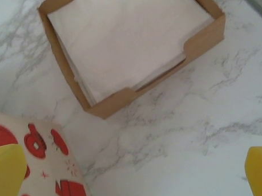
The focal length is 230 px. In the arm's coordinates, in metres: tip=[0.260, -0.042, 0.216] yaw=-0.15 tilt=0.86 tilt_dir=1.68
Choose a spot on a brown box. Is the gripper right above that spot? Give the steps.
Brown box: pixel (203, 43)
Going straight down, the gripper lands at: (182, 161)
Offset right in the picture ≈ 0.040 m
Offset up in the picture ≈ 0.139 m
Picture right, in the arm's axes = (cos(yaw), sin(yaw)) = (cos(-0.15), sin(-0.15)) = (0.989, -0.149)
Picture up, in the arm's axes = (-sin(yaw), cos(yaw)) = (0.149, 0.989)
Move = offset right · picture right + offset up · picture up = 0.040 · (0.989, -0.149) + 0.139 · (0.149, 0.989) = (0.060, 0.132) m
Target = tip + move = (0.260, -0.042) + (0.060, 0.132) = (0.320, 0.090) m
Length of the move = √(0.060² + 0.132²) = 0.145 m
Lined up (within 0.02 m)? 0.145 ≥ 0.02, so no
